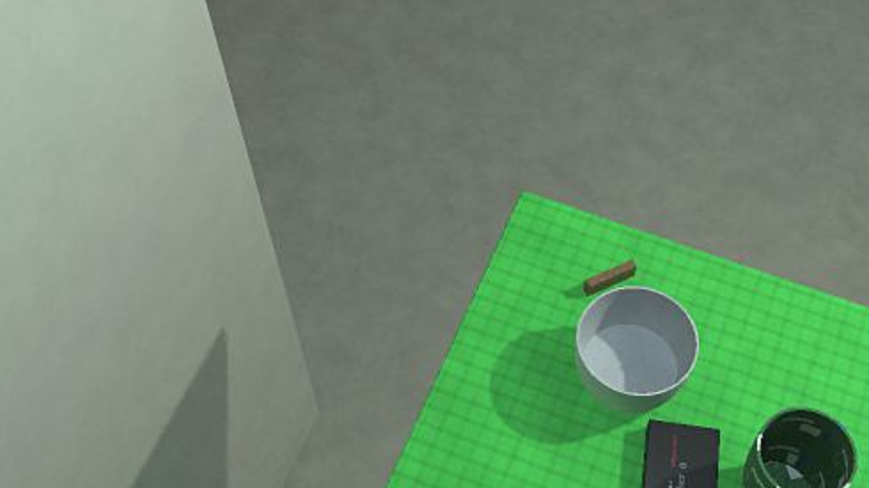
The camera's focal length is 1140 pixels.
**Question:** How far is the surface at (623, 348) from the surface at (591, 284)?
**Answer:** 0.070 m

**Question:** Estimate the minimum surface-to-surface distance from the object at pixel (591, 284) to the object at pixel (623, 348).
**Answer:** 0.035 m

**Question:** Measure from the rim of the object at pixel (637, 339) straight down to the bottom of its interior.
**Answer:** 0.057 m

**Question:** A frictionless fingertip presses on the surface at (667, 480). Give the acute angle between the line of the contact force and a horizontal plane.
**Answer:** 90 deg

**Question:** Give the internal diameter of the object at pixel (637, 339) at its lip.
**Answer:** 0.105 m

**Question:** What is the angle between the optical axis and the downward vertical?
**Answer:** 31 deg

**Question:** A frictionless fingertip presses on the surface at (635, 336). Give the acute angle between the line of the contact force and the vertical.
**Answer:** 1 deg

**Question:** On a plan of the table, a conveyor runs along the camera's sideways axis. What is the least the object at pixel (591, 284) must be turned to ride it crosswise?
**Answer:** 66 deg

